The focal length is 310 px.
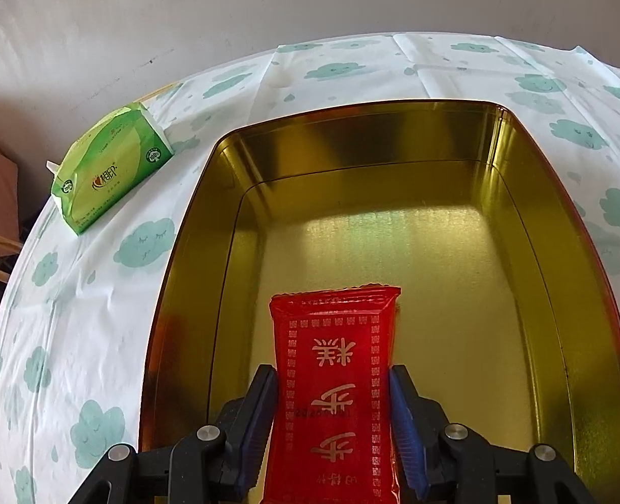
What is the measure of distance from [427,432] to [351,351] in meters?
0.050

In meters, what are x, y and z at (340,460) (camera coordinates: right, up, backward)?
(0.010, -0.074, -0.093)

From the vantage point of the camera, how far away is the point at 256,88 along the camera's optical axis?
12.90 inches

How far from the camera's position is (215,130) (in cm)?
28.9

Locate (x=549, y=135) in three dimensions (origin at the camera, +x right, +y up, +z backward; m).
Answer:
(0.195, 0.107, -0.192)

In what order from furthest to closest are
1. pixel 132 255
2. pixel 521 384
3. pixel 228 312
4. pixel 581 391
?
pixel 132 255, pixel 228 312, pixel 521 384, pixel 581 391

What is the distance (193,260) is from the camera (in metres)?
0.140

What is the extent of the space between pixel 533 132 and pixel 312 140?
0.611 ft

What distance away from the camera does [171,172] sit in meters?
0.266

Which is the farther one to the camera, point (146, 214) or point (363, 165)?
point (146, 214)

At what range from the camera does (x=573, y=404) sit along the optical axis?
87 millimetres

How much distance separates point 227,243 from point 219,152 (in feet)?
0.176

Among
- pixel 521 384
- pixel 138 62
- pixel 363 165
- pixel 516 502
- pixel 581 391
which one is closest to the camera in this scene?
pixel 516 502

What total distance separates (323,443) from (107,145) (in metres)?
0.309

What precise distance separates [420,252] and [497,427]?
97 millimetres

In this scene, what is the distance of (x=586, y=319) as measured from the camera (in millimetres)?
88

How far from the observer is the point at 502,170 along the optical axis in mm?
165

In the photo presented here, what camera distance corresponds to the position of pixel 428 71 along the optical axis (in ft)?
0.909

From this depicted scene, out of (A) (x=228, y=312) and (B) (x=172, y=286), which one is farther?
(A) (x=228, y=312)

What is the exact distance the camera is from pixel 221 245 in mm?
165

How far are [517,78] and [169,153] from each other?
0.381m

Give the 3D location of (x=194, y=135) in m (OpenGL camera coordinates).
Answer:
(-0.123, 0.127, -0.300)

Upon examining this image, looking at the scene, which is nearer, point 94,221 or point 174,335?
point 174,335
